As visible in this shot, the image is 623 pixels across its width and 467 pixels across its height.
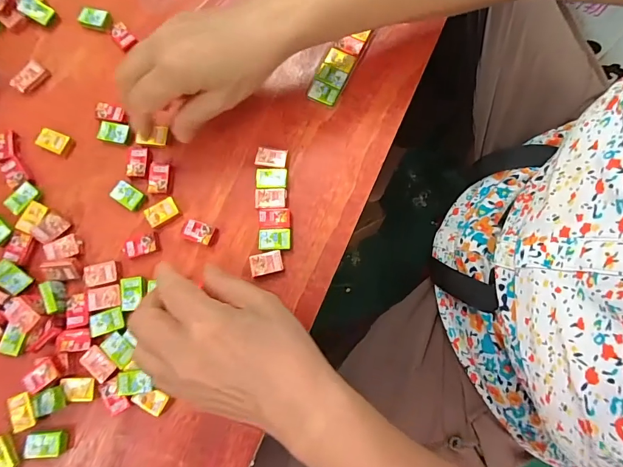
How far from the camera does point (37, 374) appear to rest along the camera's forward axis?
307 millimetres

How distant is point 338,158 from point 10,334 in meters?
0.291

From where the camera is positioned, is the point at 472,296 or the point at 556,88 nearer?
the point at 472,296

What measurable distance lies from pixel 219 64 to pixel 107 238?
6.80 inches

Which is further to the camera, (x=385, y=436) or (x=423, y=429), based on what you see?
(x=423, y=429)

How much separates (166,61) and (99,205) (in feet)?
0.482

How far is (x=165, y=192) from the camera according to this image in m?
0.332

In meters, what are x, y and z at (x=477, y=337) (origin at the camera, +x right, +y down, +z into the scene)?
(0.153, 0.095, 0.342)

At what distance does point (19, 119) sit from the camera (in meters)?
0.356

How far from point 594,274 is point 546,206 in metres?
0.059

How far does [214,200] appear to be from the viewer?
0.336 meters

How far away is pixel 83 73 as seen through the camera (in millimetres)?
362

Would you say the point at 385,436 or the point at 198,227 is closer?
the point at 385,436

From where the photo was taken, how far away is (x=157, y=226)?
33.0 cm

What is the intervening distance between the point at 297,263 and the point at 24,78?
0.292 meters

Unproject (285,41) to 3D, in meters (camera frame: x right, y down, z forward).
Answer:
(-0.017, -0.134, 0.264)

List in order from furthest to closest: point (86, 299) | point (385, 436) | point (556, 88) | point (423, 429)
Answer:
point (556, 88), point (423, 429), point (86, 299), point (385, 436)

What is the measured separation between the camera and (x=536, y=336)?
23.4 cm

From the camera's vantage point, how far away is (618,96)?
21.9 cm

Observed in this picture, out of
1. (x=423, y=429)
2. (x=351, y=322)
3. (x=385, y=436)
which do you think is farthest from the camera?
(x=351, y=322)

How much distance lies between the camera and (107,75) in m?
0.355

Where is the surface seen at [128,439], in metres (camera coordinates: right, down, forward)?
(-0.135, 0.154, 0.312)

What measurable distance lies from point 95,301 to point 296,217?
170mm
